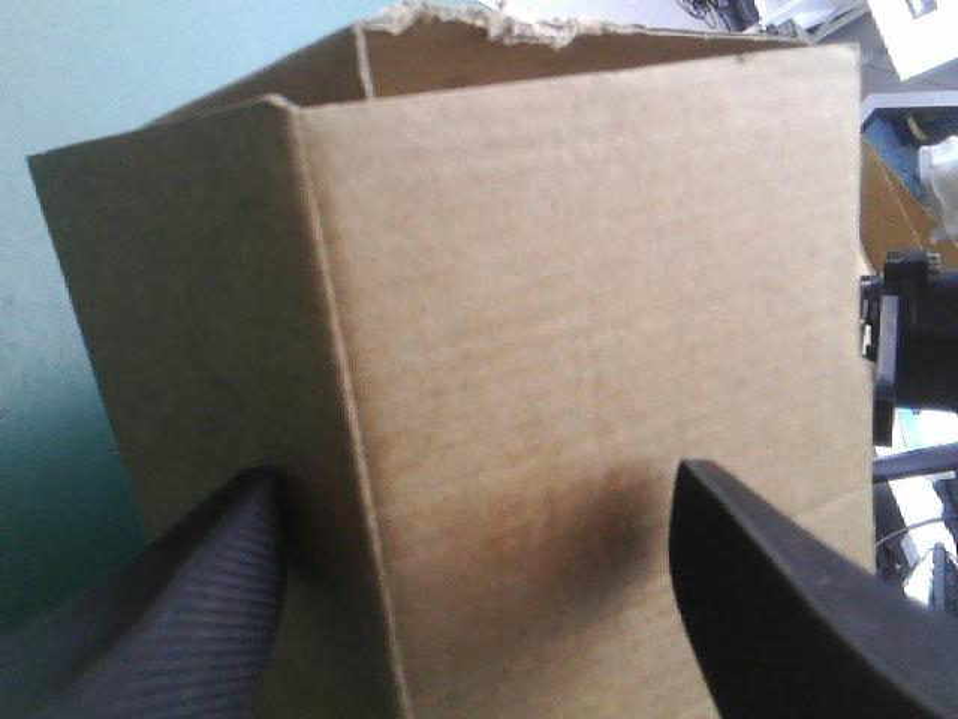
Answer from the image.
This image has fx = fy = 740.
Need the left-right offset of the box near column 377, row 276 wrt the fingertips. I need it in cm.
Left 1.4 centimetres
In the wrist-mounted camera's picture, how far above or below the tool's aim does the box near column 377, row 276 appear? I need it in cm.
Up 4.3 centimetres
